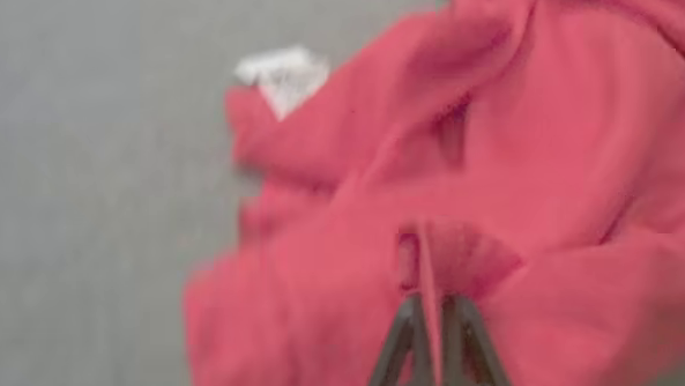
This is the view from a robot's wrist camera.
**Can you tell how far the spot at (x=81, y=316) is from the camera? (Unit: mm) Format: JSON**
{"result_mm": 158}

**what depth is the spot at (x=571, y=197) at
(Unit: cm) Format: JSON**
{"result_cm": 17.9}

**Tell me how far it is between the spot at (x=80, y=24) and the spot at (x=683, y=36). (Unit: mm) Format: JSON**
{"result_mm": 247}

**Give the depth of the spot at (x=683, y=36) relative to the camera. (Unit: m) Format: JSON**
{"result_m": 0.238}

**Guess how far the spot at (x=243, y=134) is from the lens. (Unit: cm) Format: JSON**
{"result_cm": 20.2}

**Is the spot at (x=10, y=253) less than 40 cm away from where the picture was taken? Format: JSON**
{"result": true}

